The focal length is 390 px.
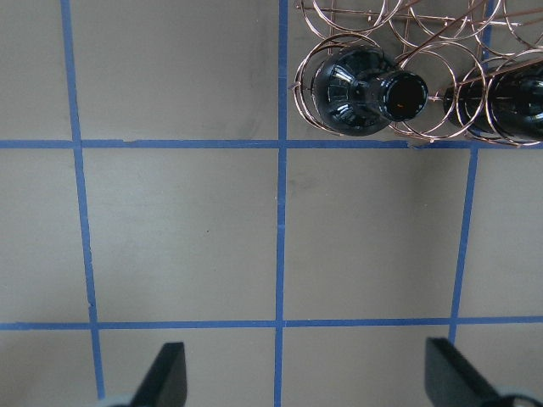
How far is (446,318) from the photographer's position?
0.534m

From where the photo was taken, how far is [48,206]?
483 millimetres

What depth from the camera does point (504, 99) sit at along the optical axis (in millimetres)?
346

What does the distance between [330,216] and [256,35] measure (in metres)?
0.232

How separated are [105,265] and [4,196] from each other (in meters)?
0.146

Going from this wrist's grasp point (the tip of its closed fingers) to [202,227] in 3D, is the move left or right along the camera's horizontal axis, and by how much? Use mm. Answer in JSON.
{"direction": "left", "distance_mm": 100}

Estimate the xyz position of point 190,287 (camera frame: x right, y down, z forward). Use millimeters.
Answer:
(-107, 108, 512)

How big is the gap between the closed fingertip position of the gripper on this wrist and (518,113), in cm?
29.3

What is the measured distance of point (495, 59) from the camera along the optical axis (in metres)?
0.456

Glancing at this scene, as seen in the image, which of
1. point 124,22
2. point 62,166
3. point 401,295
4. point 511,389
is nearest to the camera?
point 124,22

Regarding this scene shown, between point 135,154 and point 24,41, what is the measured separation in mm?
172

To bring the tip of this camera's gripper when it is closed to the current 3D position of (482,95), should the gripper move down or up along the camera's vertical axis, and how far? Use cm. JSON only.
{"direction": "up", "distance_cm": 15.9}

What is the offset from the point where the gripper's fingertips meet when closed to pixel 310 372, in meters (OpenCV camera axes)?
(0.039, 0.176, 0.385)

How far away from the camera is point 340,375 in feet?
1.796

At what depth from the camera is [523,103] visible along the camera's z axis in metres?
0.324

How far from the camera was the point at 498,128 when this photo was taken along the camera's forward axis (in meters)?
0.366

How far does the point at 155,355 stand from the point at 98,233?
0.182 metres

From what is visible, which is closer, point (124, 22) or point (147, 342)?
point (124, 22)

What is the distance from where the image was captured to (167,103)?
18.13 inches

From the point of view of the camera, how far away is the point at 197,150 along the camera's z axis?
47.3 cm

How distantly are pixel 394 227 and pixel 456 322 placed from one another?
16.5 cm

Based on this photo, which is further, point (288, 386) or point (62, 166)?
point (288, 386)

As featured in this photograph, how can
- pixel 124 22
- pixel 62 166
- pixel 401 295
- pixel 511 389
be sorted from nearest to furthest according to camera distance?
pixel 124 22
pixel 62 166
pixel 401 295
pixel 511 389

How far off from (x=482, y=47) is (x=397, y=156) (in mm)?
154

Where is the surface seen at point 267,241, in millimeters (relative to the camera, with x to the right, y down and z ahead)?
(-7, 48, 501)

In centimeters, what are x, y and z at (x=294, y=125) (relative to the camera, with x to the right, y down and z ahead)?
(2.6, -9.3, 47.0)

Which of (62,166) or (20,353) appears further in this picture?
(20,353)
